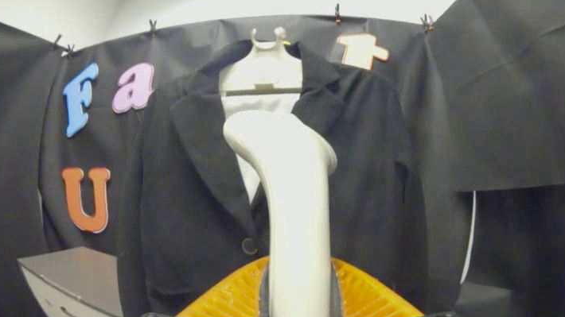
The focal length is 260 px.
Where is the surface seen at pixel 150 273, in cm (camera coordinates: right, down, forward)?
(-17.8, 17.2, 27.9)

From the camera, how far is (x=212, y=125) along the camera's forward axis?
0.328 metres

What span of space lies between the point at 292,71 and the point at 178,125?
18.6cm

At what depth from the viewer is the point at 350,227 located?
29.0 centimetres

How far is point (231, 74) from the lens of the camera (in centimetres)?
37.4

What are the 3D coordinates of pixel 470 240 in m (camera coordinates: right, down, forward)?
(0.635, 0.321, 0.674)

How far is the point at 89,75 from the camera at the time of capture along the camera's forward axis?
2.846 ft

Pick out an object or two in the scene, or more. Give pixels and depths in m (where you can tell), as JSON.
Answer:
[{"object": "dark jacket", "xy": [186, 200], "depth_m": 0.300}, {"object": "garment steamer", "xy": [291, 217]}, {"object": "pale hanger", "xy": [263, 68]}, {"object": "grey cabinet", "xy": [78, 295]}]

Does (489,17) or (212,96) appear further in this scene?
(489,17)

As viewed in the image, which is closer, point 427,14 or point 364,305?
point 364,305

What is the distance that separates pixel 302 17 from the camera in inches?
34.58

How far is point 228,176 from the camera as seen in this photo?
0.306 meters

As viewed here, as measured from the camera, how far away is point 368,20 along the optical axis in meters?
0.874

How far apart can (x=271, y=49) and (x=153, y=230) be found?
1.150 ft

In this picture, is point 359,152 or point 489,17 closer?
point 359,152

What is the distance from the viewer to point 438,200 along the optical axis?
0.742 m

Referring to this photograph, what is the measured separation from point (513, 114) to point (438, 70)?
1.411 feet

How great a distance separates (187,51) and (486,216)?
124.2 cm
